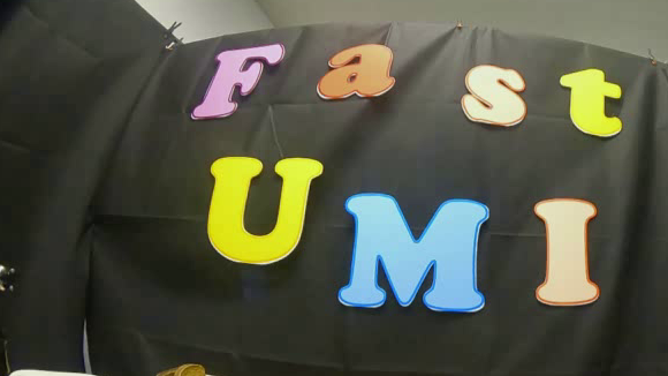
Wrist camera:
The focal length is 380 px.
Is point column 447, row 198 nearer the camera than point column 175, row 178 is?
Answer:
Yes.
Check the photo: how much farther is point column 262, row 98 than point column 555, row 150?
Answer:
29.3 cm.
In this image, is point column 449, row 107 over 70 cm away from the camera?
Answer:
Yes.
